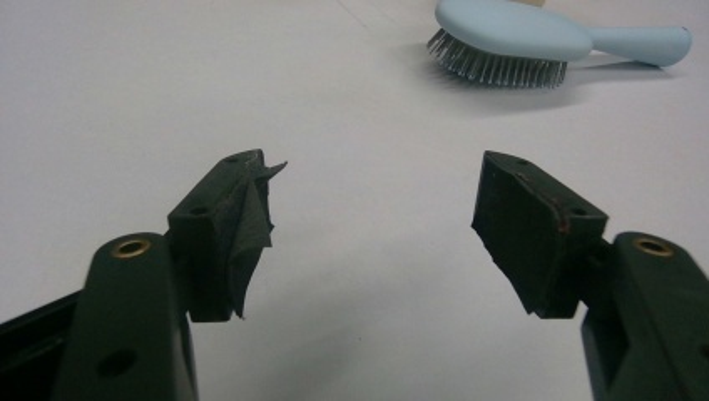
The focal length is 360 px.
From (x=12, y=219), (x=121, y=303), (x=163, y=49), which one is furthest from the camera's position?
(x=163, y=49)

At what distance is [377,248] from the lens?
0.16 meters

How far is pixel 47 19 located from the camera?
0.26 m

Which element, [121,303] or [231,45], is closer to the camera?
[121,303]

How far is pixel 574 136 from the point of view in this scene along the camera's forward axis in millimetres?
231

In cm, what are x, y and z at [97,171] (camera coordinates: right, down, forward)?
(-12.0, -1.4, 16.8)

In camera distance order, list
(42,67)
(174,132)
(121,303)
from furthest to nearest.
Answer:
(42,67) > (174,132) > (121,303)

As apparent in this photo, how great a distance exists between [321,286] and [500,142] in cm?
14.3

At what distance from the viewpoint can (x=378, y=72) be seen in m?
0.26

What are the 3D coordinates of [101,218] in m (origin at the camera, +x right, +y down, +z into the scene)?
(-0.107, 0.007, 0.151)

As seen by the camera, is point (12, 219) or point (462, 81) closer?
point (12, 219)

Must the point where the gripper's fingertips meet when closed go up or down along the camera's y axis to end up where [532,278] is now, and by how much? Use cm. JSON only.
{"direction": "down", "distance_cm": 2.3}

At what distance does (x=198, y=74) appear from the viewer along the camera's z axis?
231 mm

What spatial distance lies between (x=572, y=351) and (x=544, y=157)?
0.382 ft

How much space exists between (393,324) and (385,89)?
16.1 cm

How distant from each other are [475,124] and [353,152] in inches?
3.36

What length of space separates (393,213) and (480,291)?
0.05 meters

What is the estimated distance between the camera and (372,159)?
0.639 ft

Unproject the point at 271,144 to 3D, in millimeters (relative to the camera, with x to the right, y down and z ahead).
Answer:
(-44, -30, 194)

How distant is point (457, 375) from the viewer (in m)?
0.13

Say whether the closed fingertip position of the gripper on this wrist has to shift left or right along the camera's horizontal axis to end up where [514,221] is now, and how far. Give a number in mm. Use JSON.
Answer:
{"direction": "right", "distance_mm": 36}

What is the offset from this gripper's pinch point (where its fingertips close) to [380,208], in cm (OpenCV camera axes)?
(0.7, 0.8, 6.5)

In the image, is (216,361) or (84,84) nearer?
(216,361)

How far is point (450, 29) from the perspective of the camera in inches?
9.05

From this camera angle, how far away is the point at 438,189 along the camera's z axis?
18.5 centimetres

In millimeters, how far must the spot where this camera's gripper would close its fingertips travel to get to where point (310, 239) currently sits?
58

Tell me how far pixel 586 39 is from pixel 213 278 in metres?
0.29
